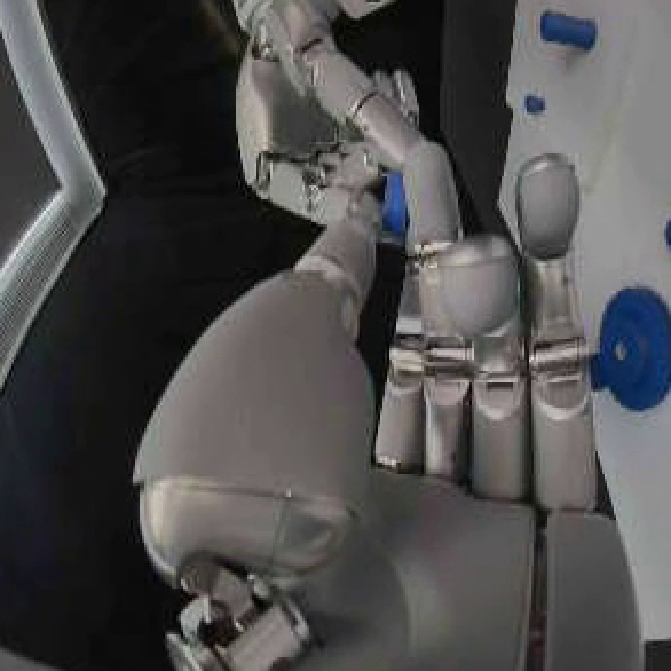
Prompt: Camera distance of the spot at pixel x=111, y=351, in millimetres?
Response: 938 millimetres

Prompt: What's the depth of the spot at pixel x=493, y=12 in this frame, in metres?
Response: 0.251 metres

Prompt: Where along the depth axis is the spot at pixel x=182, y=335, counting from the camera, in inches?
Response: 36.5 inches

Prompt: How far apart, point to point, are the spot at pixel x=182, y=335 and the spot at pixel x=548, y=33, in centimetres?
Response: 102.4 centimetres

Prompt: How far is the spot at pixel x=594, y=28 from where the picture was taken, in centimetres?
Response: 10.3 centimetres

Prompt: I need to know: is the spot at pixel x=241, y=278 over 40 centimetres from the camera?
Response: yep

